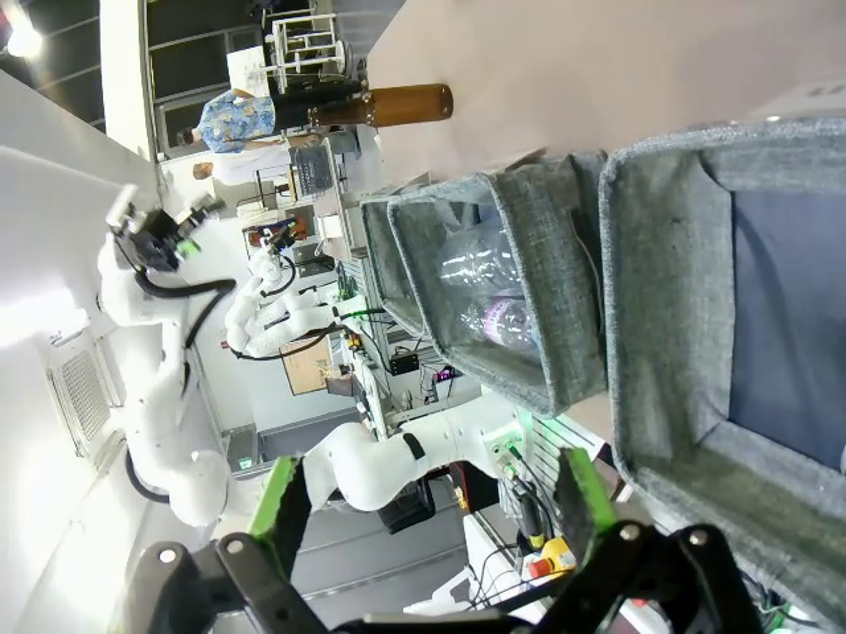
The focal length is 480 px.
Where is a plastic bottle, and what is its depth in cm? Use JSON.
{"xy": [477, 263], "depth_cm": 52.4}
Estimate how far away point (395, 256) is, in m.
0.94
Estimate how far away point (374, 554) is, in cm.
407.5
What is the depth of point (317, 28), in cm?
432.5
